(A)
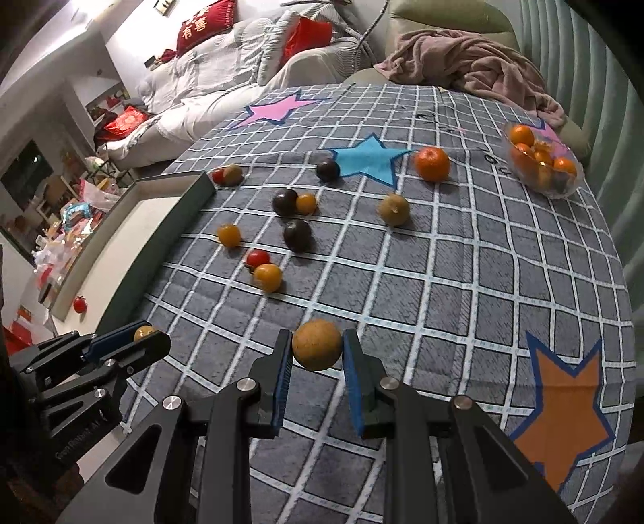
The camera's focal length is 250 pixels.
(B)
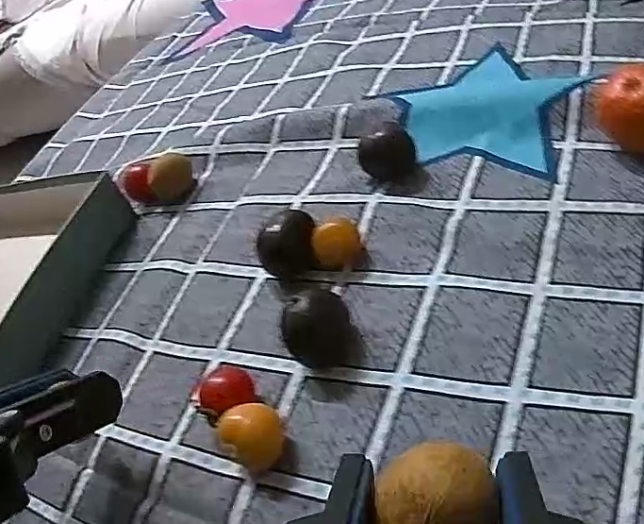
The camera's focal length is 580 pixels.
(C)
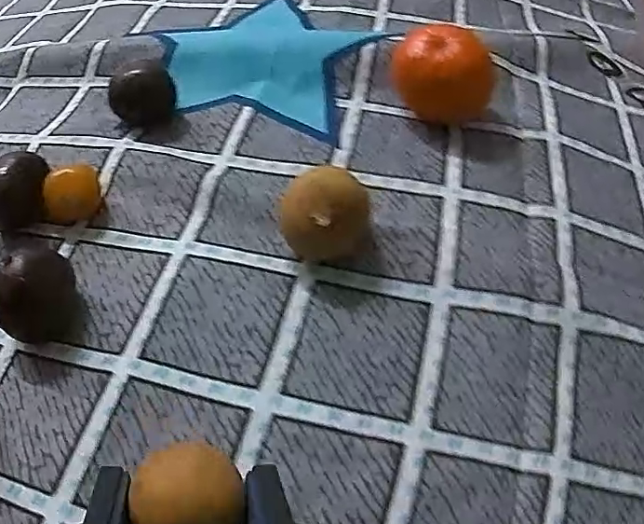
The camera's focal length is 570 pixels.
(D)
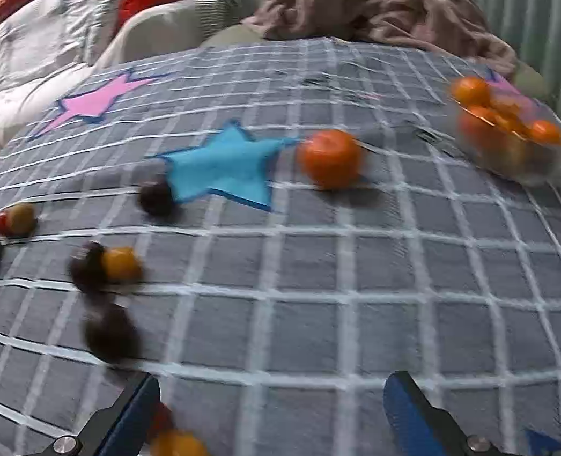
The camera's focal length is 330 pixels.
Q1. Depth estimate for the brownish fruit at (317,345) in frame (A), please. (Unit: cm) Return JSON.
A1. {"result_cm": 10.7}

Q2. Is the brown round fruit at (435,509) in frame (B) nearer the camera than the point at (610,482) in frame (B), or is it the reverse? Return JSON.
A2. {"result": "brown round fruit at (435,509) in frame (B)"}

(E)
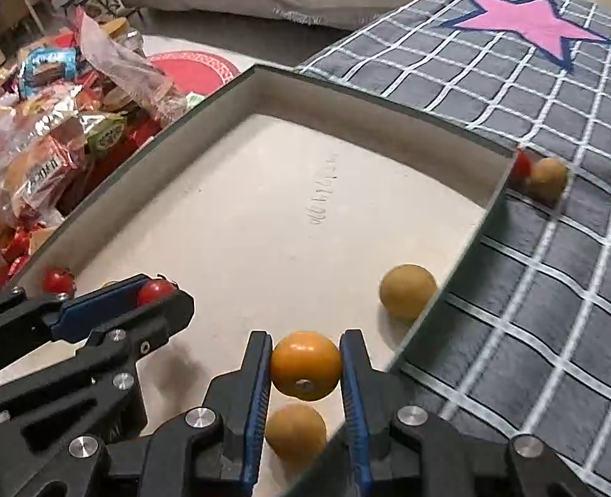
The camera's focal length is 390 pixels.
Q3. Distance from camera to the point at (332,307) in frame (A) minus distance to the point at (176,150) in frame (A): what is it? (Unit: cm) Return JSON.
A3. {"result_cm": -121.2}

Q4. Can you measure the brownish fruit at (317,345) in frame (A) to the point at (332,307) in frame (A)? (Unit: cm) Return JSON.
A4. {"result_cm": 7.1}

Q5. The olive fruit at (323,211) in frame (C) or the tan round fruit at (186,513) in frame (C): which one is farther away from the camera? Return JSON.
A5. {"result": "olive fruit"}

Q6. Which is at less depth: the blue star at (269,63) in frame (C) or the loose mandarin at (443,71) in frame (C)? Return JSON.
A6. {"result": "loose mandarin"}

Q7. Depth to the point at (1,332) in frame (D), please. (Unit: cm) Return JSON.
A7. {"result_cm": 14.8}

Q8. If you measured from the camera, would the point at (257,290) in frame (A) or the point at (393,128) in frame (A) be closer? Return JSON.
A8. {"result": "point at (257,290) in frame (A)"}

